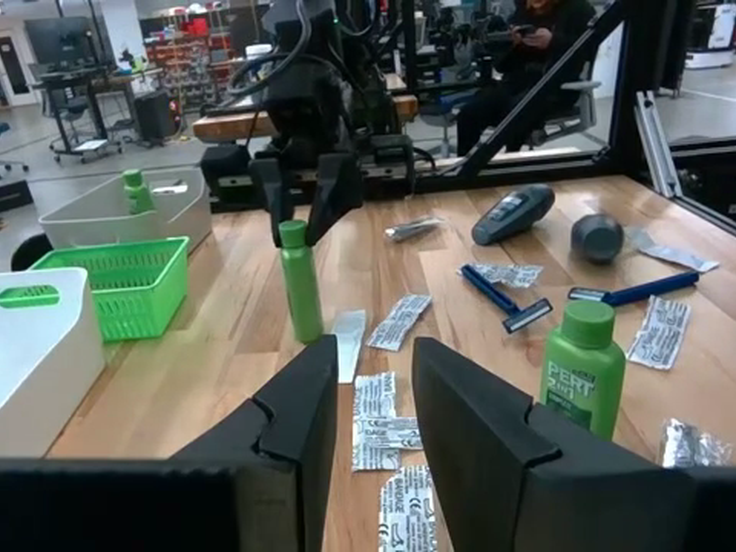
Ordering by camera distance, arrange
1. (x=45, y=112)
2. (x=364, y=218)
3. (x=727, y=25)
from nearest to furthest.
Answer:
(x=364, y=218), (x=727, y=25), (x=45, y=112)

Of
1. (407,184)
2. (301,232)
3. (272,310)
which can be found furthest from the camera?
(407,184)

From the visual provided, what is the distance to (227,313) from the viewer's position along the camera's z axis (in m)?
0.469

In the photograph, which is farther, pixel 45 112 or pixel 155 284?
pixel 45 112

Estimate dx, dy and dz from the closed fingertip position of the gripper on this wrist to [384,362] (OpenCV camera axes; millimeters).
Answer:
(10, 47, 275)

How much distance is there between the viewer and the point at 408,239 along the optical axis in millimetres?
584

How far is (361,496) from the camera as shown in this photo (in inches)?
10.95

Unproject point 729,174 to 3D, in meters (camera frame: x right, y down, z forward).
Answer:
(0.524, -0.149, 0.760)

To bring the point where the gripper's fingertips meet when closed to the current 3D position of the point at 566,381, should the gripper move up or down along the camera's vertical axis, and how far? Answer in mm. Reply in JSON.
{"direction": "down", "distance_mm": 33}

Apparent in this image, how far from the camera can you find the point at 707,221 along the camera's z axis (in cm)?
55.9

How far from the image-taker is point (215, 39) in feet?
12.434

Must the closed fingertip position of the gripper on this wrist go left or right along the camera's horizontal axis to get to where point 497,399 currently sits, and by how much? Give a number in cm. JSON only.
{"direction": "right", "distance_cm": 1.8}

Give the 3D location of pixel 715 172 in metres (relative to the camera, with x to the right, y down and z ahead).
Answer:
(0.505, -0.151, 0.759)

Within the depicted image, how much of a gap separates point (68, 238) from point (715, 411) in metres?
0.591

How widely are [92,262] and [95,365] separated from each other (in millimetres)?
168

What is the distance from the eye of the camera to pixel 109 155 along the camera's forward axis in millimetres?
3831

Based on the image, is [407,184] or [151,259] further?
[407,184]

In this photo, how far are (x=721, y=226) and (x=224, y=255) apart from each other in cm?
54.6

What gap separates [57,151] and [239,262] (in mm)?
4114

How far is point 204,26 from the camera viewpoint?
12.341ft

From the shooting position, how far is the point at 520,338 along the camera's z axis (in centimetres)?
39.9

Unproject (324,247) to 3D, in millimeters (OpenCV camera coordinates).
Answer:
(-53, -33, 585)

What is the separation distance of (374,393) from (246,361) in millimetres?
115

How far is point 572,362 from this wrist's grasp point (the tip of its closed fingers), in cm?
17.4

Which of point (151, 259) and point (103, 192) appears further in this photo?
point (103, 192)

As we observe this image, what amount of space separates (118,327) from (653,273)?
1.593 ft

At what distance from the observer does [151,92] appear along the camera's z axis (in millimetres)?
3754
